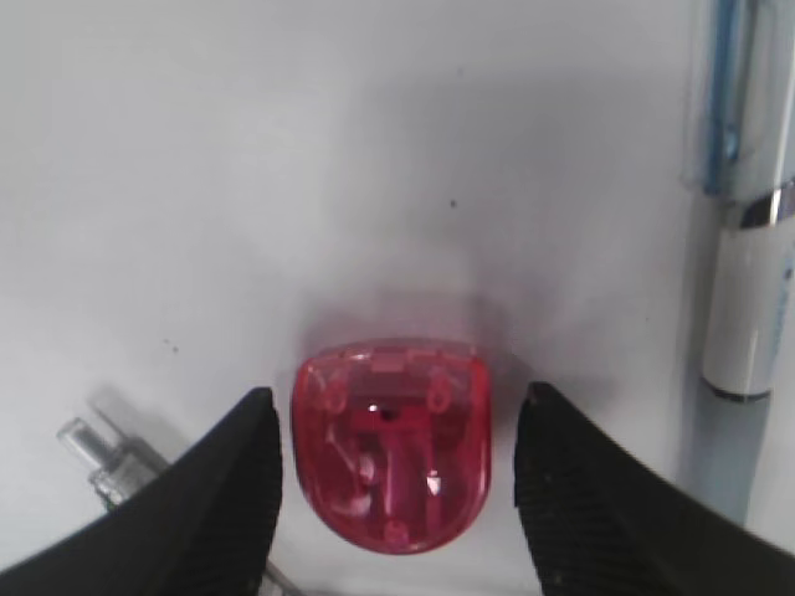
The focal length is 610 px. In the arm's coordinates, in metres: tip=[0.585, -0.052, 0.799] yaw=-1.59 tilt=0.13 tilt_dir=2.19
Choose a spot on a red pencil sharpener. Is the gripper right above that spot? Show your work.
Red pencil sharpener: pixel (393, 457)
Spot straight below the gripper: (394, 402)
Offset right in the image ≈ 0.001 m
Offset up in the image ≈ -0.002 m
Image right, in the arm's axes = (cos(yaw), sin(yaw)) = (cos(-1.59), sin(-1.59)) = (-0.019, -1.000)
Image up, in the arm's axes = (-sin(yaw), cos(yaw)) = (1.000, -0.019)
Move = offset right × image right + offset up × image up = 0.001 × (-0.019, -1.000) + (-0.002) × (1.000, -0.019) = (-0.002, -0.001) m
Goal = tip + move = (0.585, -0.052) + (-0.002, -0.001) = (0.583, -0.053) m
Length of the move = √((-0.002)² + (-0.001)²) = 0.002 m
Lined up (within 0.02 m)? 0.002 < 0.02, so yes
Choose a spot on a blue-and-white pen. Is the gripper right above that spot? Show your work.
Blue-and-white pen: pixel (739, 247)
Spot straight below the gripper: (394, 402)
Offset right in the image ≈ 0.056 m
Offset up in the image ≈ 0.037 m
Image right, in the arm's axes = (cos(yaw), sin(yaw)) = (cos(-1.59), sin(-1.59)) = (-0.019, -1.000)
Image up, in the arm's axes = (-sin(yaw), cos(yaw)) = (1.000, -0.019)
Move = offset right × image right + offset up × image up = 0.056 × (-0.019, -1.000) + 0.037 × (1.000, -0.019) = (0.036, -0.057) m
Goal = tip + move = (0.585, -0.052) + (0.036, -0.057) = (0.621, -0.109) m
Length of the move = √(0.036² + (-0.057)²) = 0.067 m
Lined up (within 0.02 m)? 0.067 ≥ 0.02, so no
